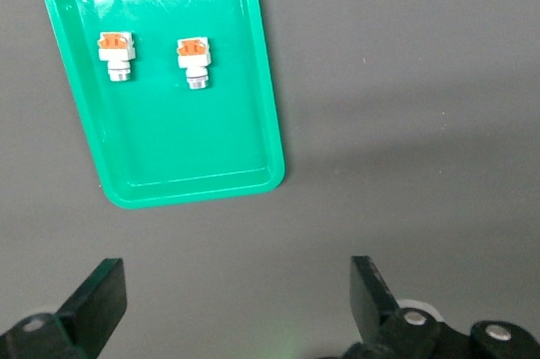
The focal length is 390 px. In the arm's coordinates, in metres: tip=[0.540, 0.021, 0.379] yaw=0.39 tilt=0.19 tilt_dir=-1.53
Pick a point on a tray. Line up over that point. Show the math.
Tray: pixel (171, 143)
Where the gripper would land: (273, 111)
Offset right in the picture ~ -0.149 m
Offset up in the picture ~ -0.052 m
Picture right, in the arm's axes = (cos(yaw), sin(yaw)) = (cos(0.39), sin(0.39)) = (0.925, 0.380)
Picture up, in the arm's axes = (-sin(yaw), cos(yaw)) = (-0.380, 0.925)
Move = offset right * picture right + offset up * picture up = -0.149 * (0.925, 0.380) + (-0.052) * (-0.380, 0.925) = (-0.118, -0.105) m
Goal = tip + move = (0.540, 0.021) + (-0.118, -0.105) = (0.422, -0.084) m
Length of the move = sqrt((-0.118)**2 + (-0.105)**2) = 0.158 m
Lined up already (within 0.02 m)? 0.158 >= 0.02, so no
